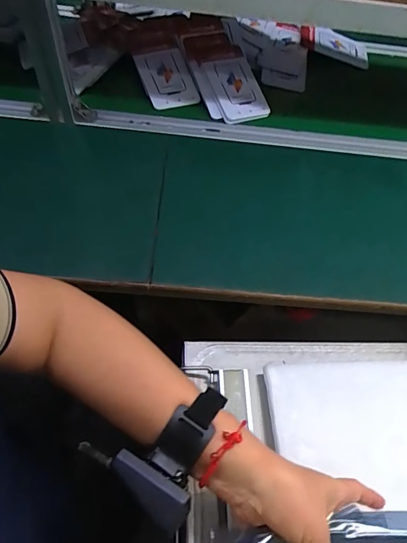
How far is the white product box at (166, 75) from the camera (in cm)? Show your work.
Edges: (154, 52), (178, 107)
Physical span ≈ 11.0 cm
Span in pixels = sqrt((178 - 154)^2 + (107 - 52)^2) = 60 px
Focal length ≈ 390 px
Depth = focal length * physical span / span in pixels = 390 * 11.0 / 60 = 71.5 cm
